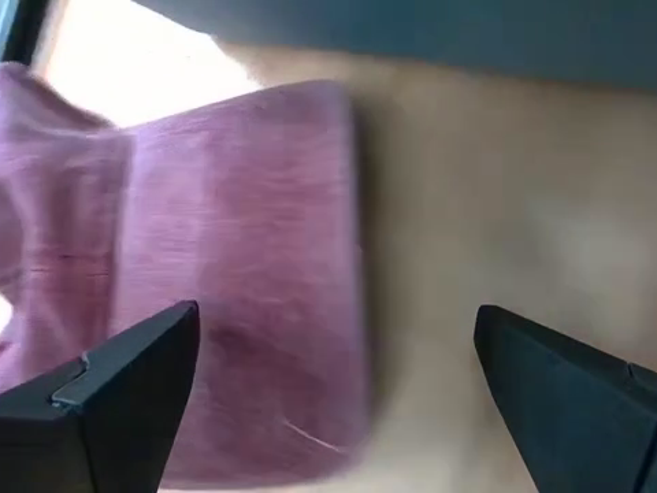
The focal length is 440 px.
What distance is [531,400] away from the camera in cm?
8.6

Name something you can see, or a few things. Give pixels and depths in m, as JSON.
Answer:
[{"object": "maroon hat", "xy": [182, 247], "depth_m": 0.125}]

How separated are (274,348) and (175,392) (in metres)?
0.034

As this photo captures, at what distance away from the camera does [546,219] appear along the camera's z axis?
11.5cm

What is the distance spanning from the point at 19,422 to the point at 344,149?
0.325 feet

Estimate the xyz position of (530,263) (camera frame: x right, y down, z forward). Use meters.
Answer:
(0.052, 0.004, 0.116)

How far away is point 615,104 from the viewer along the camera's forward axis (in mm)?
112

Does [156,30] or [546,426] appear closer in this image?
[546,426]

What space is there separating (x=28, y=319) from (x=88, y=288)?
20mm

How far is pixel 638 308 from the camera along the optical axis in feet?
0.339

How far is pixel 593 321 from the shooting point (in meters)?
0.107

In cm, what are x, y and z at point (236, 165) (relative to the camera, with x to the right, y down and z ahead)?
(-2.7, -2.3, 12.7)

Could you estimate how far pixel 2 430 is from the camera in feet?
0.144

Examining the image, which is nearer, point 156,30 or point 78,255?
point 78,255

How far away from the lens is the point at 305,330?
4.70 inches

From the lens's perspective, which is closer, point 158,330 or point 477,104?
point 158,330

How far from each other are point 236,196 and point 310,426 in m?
0.067

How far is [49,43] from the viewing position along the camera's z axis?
0.875 feet
